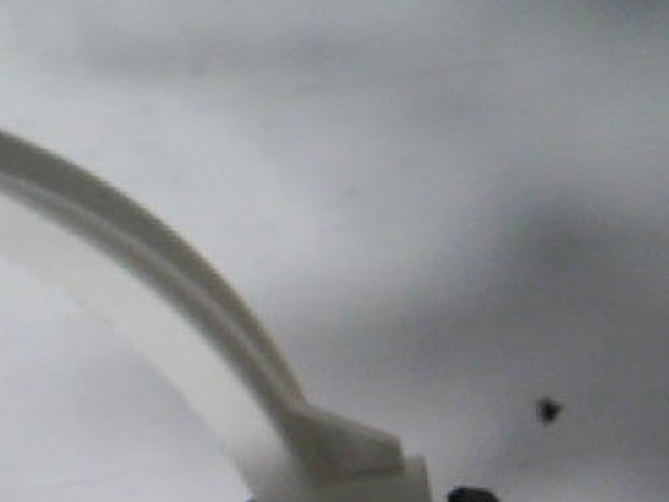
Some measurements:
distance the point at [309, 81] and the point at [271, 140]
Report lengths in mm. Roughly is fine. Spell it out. thirteen millimetres
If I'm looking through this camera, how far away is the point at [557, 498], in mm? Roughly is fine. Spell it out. two hundred four millimetres
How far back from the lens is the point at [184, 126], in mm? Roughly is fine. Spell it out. one hundred eighty-nine millimetres
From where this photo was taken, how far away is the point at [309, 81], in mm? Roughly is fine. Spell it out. one hundred eighty-eight millimetres
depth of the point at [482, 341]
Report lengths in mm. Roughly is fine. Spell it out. one hundred ninety-seven millimetres
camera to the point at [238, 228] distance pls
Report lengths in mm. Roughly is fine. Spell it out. one hundred ninety-three millimetres
